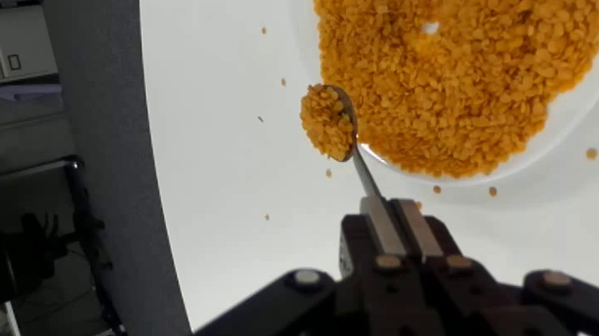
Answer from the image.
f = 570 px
<question>Let me know the depth of the surface at (41, 204). Reply in plain English.</question>
<answer>The surface at (41, 204) appears at a camera distance of 4.20m.</answer>
<question>Tell me the distance from the viewpoint to the surface at (12, 110). Reply in plain English.</question>
<answer>In this image, the depth of the surface at (12, 110) is roughly 3.91m.</answer>
<question>how far away is the surface at (215, 24) from the surface at (41, 204)
Reply in plain English.</question>
<answer>The distance from the surface at (41, 204) to the surface at (215, 24) is 4.22m.</answer>
<question>Is the camera more than 0.2m away from the surface at (280, 124)?</question>
<answer>yes</answer>
<question>What is the distance between the camera and the surface at (87, 39)? Reply in plain English.</question>
<answer>Looking through the camera, the surface at (87, 39) is about 3.25m away.</answer>
